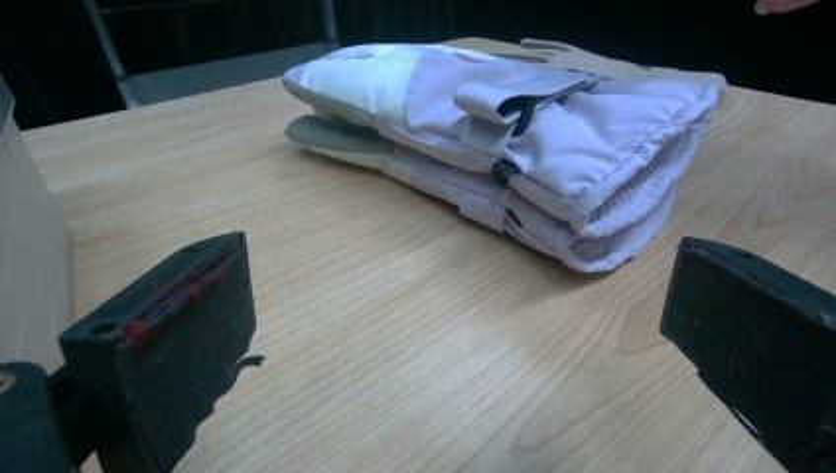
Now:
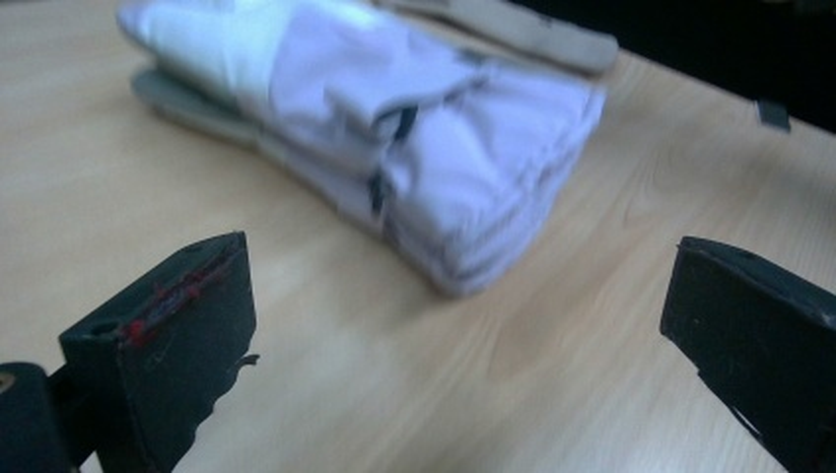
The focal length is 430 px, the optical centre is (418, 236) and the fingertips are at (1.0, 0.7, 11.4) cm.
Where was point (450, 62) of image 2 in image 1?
[563, 72]
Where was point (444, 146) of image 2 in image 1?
[563, 131]
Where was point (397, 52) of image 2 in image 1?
[513, 72]
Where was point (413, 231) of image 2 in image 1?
[536, 208]
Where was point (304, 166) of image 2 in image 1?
[429, 176]
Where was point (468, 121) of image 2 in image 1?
[583, 113]
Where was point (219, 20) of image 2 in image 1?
[362, 64]
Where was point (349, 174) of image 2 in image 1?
[473, 168]
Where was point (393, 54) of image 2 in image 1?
[510, 73]
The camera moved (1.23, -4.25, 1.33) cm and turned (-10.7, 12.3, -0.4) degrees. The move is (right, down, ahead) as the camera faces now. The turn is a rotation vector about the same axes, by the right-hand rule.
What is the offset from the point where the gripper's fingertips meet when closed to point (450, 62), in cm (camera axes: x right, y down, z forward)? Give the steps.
Same point in image 1: (563, 72)
Lens distortion: small
Corrected for the turn = (563, 72) rotated by (10.7, -12.3, 0.4) degrees = (475, -16)
Shift in y = -16 - 62 = -78 px
Pixels from centre = -16 - 236 = -252 px
Depth = (focal length × move down - pixels from centre × move ahead) / shift = (430 × (-4.25) - (-252) × 1.33) / (-78) = (-1827.5 - (-335.16)) / (-78) = -1492.34 / (-78) = 19.1 cm
Right of the camera = (x - centre x) × depth / focal length = (450 - 418) × 19.1 / 430 = 1.4 cm
Down from the camera = (y - centre y) × depth / focal length = (62 - 236) × 19.1 / 430 = -7.7 cm
From the fingertips = (right, down, depth) - fingertips = (1.4, -7.7, 19.1) - (1.0, 0.7, 11.4) = (0.4, -8.4, 7.7) cm
Would closing now pinch that exact spot? no
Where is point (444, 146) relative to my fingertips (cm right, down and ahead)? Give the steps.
Same point in image 1: (563, 131)
Lens distortion: small
Corrected for the turn = (563, 131) rotated by (10.7, -12.3, 0.4) degrees = (472, 49)
Shift in y = 49 - 146 = -97 px
Pixels from centre = 49 - 236 = -187 px
Depth = (focal length × move down - pixels from centre × move ahead) / shift = (430 × (-4.25) - (-187) × 1.33) / (-97) = (-1827.5 - (-248.71)) / (-97) = -1578.79 / (-97) = 16.3 cm
Right of the camera = (x - centre x) × depth / focal length = (444 - 418) × 16.3 / 430 = 1.0 cm
Down from the camera = (y - centre y) × depth / focal length = (146 - 236) × 16.3 / 430 = -3.4 cm
From the fingertips = (right, down, depth) - fingertips = (1.0, -3.4, 16.3) - (1.0, 0.7, 11.4) = (0.0, -4.1, 4.9) cm
Would closing now pinch that exact spot? no
